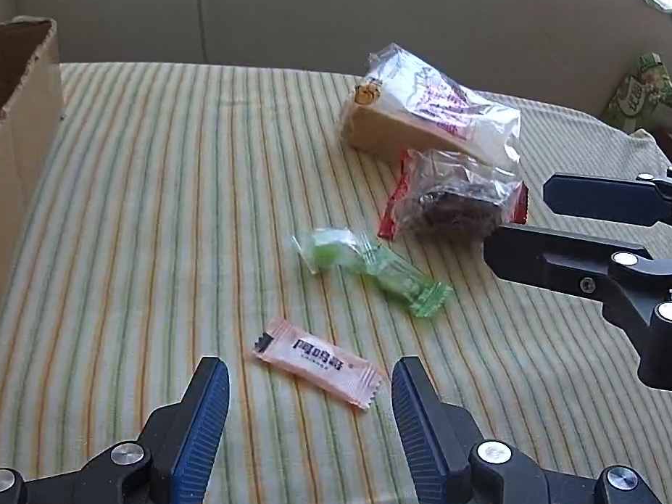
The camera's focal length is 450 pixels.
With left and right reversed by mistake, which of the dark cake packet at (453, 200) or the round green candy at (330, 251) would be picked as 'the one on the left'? the dark cake packet
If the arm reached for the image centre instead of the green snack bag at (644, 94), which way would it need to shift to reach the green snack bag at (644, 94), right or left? right
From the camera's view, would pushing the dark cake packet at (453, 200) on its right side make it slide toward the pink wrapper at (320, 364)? yes
